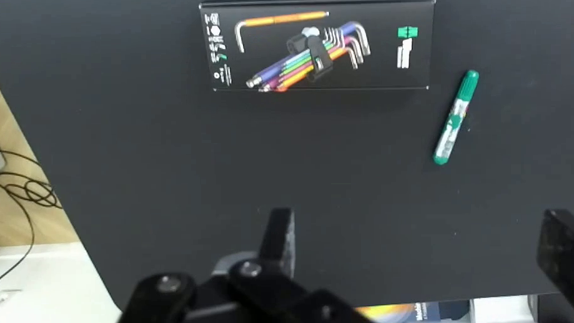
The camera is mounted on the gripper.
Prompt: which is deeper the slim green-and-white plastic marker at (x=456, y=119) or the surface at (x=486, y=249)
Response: the surface at (x=486, y=249)

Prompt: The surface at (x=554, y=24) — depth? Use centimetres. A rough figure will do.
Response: roughly 47 centimetres

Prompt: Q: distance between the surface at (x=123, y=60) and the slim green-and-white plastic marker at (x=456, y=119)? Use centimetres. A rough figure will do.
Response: roughly 40 centimetres

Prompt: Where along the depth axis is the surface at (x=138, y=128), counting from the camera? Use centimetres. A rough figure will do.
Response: roughly 61 centimetres

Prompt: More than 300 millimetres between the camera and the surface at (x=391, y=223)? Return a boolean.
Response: true

